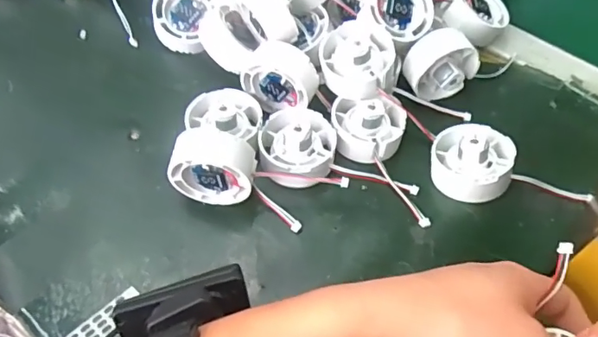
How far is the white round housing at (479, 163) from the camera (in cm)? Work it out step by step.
Edge pixels: (430, 163), (515, 163)
Actual size: about 5.9 cm
Apparent size = 515 - 430 = 85 px
Focal length: about 510 px
Distance = focal length * actual size / apparent size = 510 * 5.9 / 85 = 35.4 cm
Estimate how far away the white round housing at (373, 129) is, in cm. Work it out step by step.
Edge pixels: (330, 121), (406, 121)
Actual size: about 5.6 cm
Apparent size = 406 - 330 = 76 px
Distance = focal length * actual size / apparent size = 510 * 5.6 / 76 = 37.6 cm
